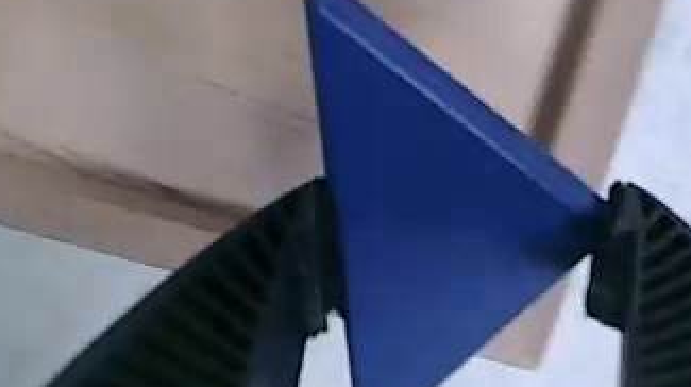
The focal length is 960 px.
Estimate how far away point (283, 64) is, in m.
0.17
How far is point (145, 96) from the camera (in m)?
0.17
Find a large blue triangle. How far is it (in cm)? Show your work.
Pixel: (462, 220)
Opposite edges: (337, 210), (577, 180)
Apparent size = sqrt((577 - 337)^2 + (210 - 180)^2) = 242 px
Physical size: about 3.0 cm
Depth = focal length * physical size / apparent size = 960 * 3.0 / 242 = 11.9 cm
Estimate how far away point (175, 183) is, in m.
0.17
